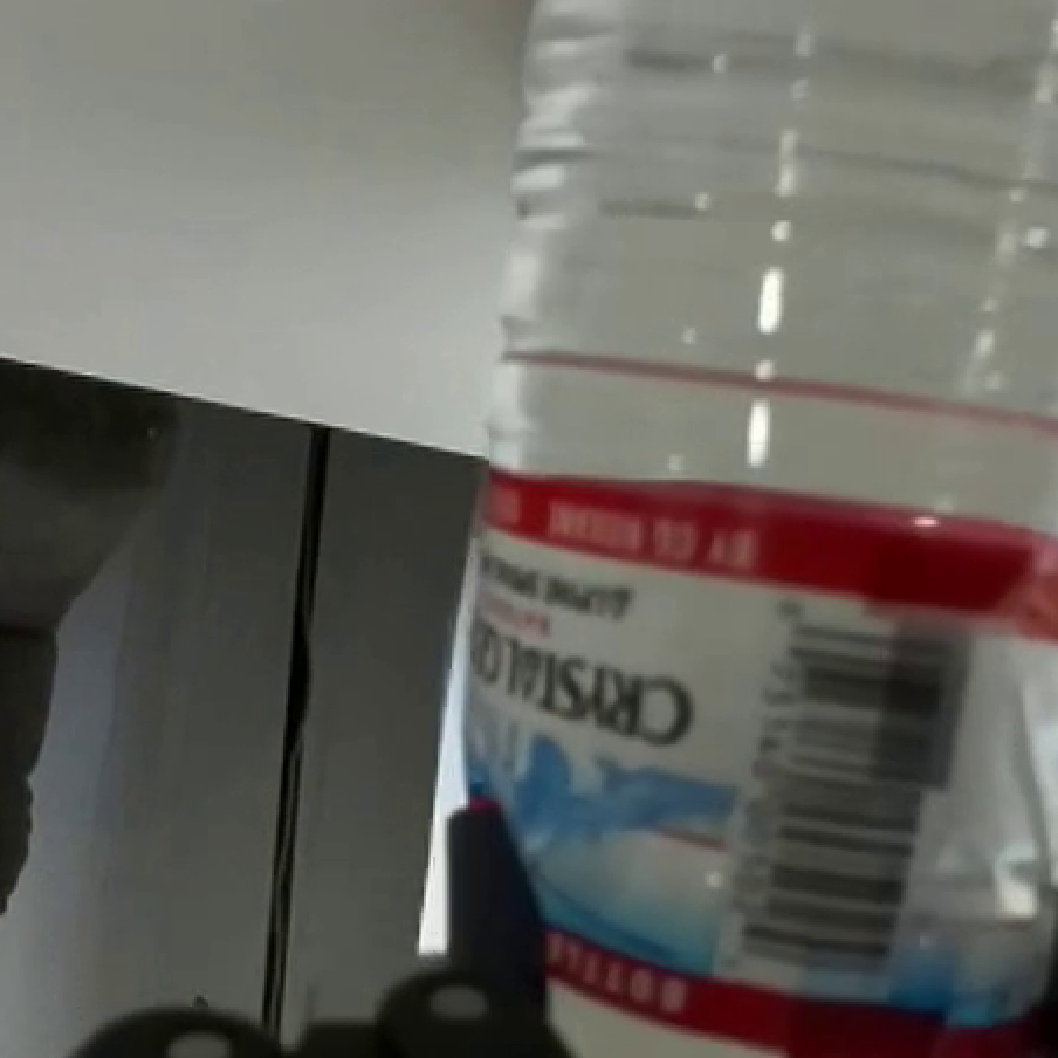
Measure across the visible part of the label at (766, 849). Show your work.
Physical size ≈ 4.2 cm
Edges: (737, 1042), (821, 503)
Apparent size = √((821 - 737)² + (1042 - 503)²) = 546 px
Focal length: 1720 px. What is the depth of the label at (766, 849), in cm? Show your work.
Distance = focal length · physical size / apparent size = 1720 · 4.2 / 546 = 13.2 cm
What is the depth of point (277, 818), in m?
1.858
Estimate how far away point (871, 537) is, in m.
0.124
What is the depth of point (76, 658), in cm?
182.2
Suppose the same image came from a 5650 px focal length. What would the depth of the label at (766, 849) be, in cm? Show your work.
Distance = focal length · physical size / apparent size = 5650 · 4.2 / 546 = 43.5 cm
